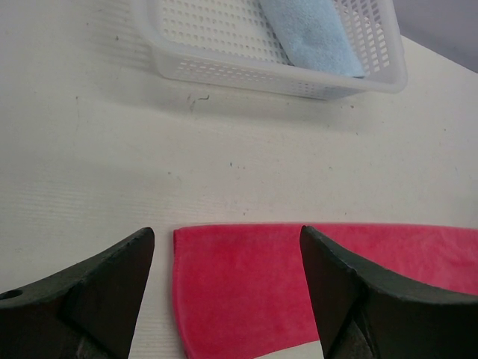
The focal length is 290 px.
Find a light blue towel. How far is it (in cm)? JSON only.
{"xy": [309, 30], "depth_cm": 38.4}
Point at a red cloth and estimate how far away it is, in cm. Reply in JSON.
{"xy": [241, 302], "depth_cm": 32.6}
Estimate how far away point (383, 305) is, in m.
0.065
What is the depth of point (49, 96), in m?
0.295
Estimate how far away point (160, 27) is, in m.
0.360
